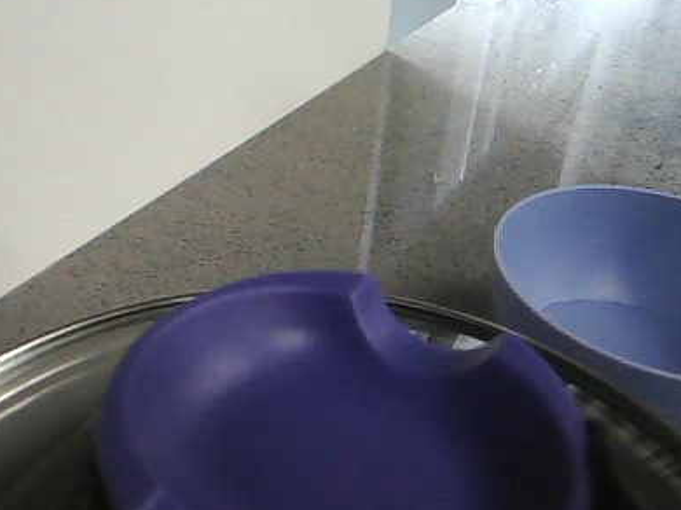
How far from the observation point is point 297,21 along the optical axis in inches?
23.42

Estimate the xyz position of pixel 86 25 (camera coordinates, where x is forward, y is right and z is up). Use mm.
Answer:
(410, -121, 109)

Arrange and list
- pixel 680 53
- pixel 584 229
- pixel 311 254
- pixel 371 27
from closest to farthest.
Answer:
pixel 584 229, pixel 311 254, pixel 371 27, pixel 680 53

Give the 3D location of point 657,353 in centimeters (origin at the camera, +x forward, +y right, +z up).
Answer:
(42.0, 15.4, -4.8)

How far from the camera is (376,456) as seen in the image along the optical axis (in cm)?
11.6

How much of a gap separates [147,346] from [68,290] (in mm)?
324

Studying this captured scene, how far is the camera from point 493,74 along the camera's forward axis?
2.367 ft

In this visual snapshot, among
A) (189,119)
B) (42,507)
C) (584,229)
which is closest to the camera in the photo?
(42,507)

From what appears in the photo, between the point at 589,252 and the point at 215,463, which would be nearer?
the point at 215,463

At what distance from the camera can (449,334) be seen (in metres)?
0.200

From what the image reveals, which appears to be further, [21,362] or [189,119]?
[189,119]

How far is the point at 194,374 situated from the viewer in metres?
0.119

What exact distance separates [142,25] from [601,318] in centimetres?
28.0

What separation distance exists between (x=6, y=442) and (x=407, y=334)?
8.9 centimetres

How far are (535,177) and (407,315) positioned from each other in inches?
15.67

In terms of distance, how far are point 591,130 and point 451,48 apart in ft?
0.574

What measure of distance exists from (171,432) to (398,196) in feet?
1.430

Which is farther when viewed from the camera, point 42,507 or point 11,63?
point 11,63

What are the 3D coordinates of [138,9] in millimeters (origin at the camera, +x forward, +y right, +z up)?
(440, -103, 125)

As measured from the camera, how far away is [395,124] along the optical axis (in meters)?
0.622

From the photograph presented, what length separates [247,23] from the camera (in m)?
0.538

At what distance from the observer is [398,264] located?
1.558 ft

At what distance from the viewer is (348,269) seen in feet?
1.572
